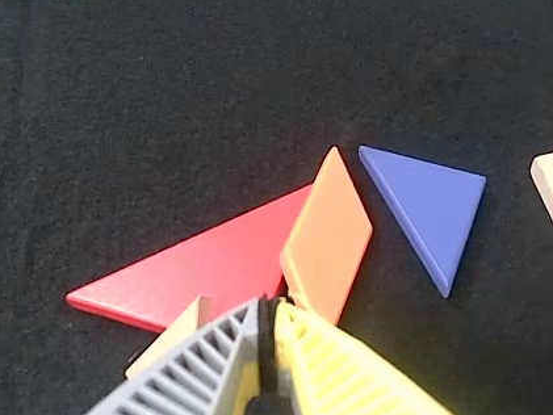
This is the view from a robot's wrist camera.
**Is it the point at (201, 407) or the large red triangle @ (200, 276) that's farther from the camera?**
the large red triangle @ (200, 276)

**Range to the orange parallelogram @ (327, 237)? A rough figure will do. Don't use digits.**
one hundred ninety-three millimetres

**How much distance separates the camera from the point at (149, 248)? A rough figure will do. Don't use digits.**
two hundred twelve millimetres

